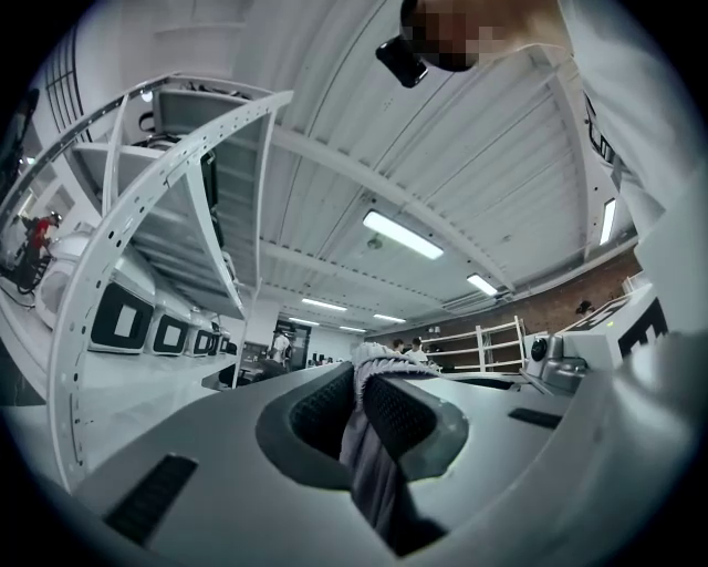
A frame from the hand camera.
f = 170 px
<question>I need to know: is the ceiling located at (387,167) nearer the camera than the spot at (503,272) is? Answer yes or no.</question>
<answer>Yes</answer>
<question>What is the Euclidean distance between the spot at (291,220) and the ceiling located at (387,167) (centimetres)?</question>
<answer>Around 150 cm</answer>
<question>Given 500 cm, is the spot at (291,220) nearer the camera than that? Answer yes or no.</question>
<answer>Yes</answer>
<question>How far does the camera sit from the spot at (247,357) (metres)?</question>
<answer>Around 4.19 m</answer>
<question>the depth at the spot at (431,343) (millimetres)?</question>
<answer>Around 4786 mm</answer>
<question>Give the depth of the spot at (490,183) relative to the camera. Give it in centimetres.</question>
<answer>Around 141 cm</answer>
